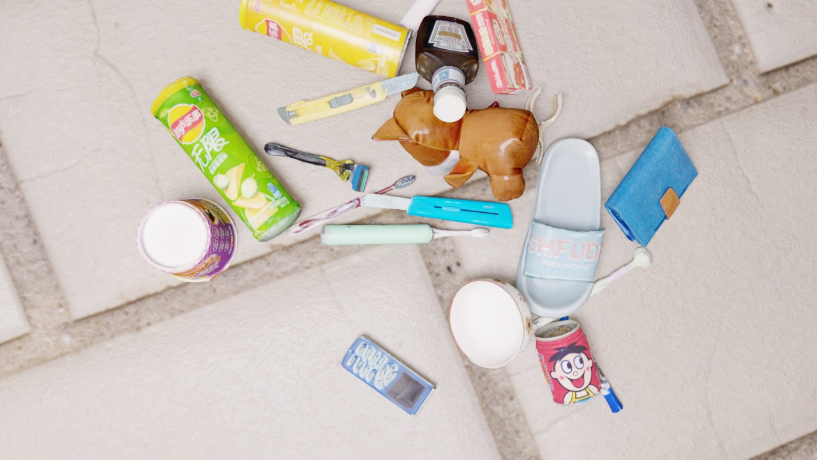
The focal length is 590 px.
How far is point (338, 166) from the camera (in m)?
0.763
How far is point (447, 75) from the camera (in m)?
0.701
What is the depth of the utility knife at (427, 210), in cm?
78.0
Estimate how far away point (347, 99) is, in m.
0.754
